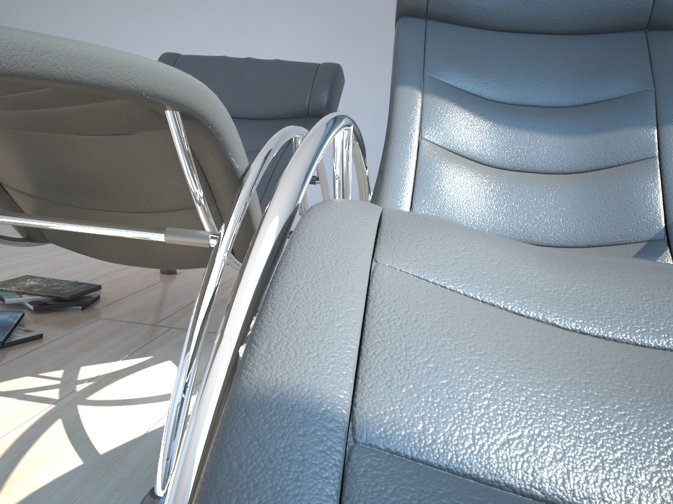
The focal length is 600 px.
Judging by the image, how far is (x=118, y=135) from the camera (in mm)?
1136

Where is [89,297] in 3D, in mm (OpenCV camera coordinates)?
(-899, 164, 2175)

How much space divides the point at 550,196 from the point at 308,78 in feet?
4.05

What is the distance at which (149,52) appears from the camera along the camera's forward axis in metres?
4.18

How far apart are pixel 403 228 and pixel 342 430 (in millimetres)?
262

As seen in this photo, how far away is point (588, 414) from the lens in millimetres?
360

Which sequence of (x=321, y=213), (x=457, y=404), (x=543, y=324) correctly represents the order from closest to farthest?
(x=457, y=404) → (x=543, y=324) → (x=321, y=213)

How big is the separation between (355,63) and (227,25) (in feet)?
3.02

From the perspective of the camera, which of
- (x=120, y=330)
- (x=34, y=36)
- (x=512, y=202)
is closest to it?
(x=34, y=36)

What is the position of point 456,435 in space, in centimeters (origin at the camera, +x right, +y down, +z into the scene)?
(7, 10, 34)

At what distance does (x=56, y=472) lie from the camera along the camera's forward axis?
1065 mm

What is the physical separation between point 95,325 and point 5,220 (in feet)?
2.59

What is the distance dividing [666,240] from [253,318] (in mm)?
1007

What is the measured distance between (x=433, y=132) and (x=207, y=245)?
589mm

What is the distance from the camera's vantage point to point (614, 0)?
4.97ft

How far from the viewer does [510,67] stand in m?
1.50

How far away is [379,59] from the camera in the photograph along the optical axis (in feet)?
13.0

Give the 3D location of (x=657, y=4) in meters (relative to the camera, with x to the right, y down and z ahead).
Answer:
(0.80, -0.62, 1.49)

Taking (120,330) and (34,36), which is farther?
(120,330)

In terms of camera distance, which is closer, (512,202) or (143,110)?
(143,110)

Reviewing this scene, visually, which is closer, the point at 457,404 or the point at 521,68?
the point at 457,404

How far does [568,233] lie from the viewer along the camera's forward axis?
4.13ft

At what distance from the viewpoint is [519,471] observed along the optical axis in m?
0.33
